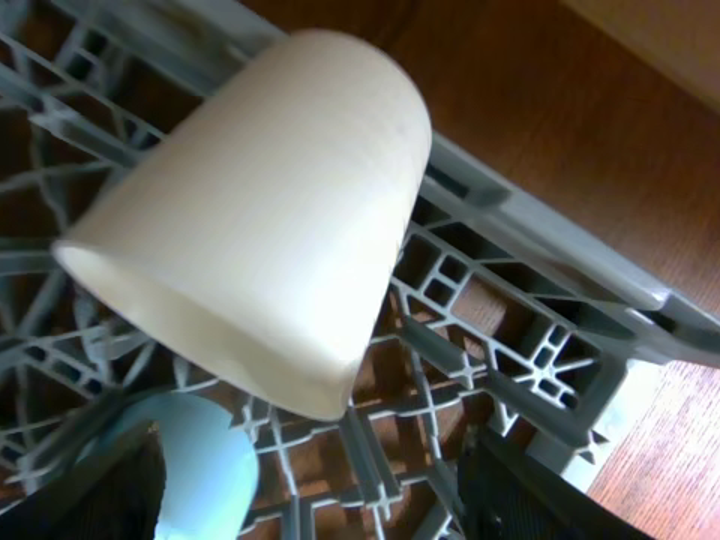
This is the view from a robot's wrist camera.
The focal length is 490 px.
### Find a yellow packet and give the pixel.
I'd need a view that shows the yellow packet, and this one doesn't.

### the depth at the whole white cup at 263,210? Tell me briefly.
Somewhere near 10 cm.

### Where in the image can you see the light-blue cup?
195,473

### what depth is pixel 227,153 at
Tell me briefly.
10 cm, roughly.

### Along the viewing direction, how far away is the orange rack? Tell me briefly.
I don't see an orange rack.

